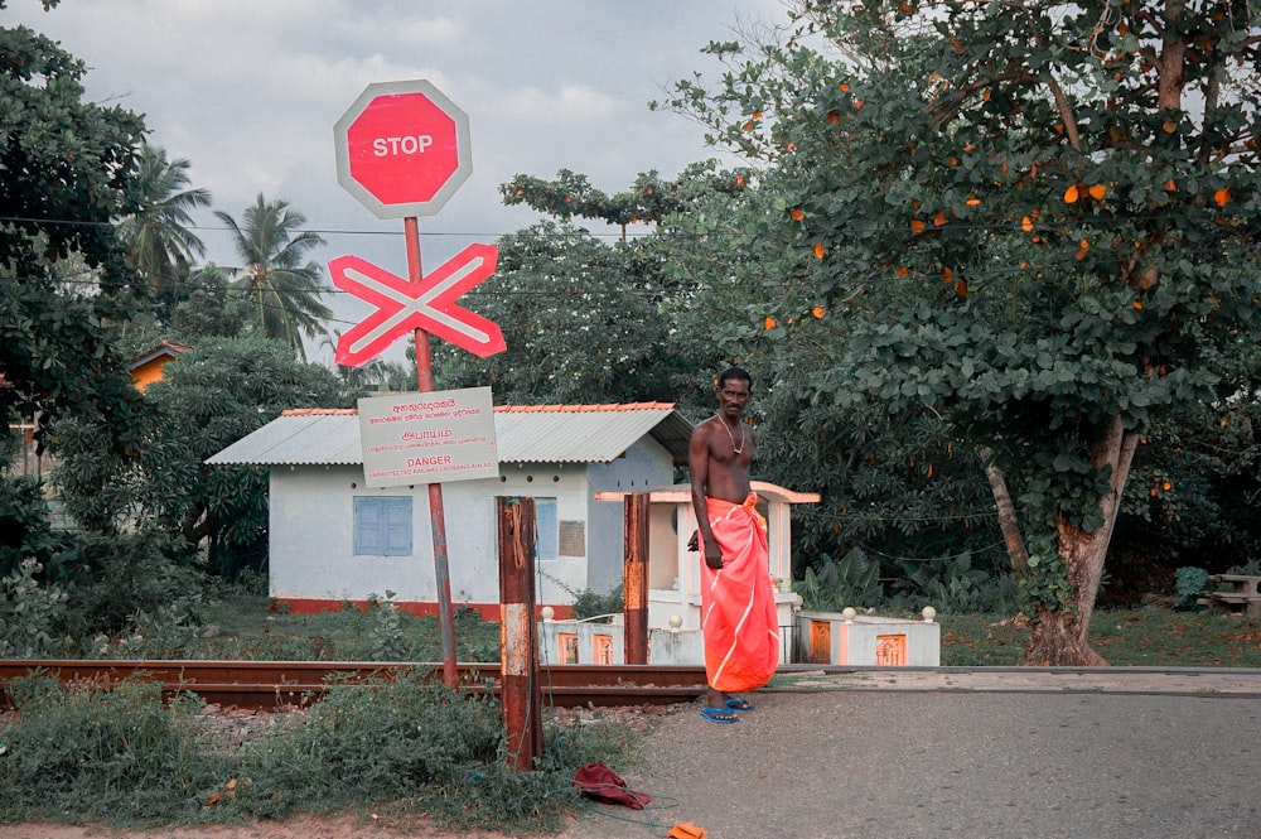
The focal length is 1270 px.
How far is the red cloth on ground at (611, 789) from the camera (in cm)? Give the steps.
Edges: (573, 776), (650, 798)
True size ≈ 39.4 cm
Size in the image = sqrt((650 - 573)^2 + (798 - 776)^2) = 80 px
Depth = focal length * true size / size in the image = 1270 * 39.4 / 80 = 625.5 cm
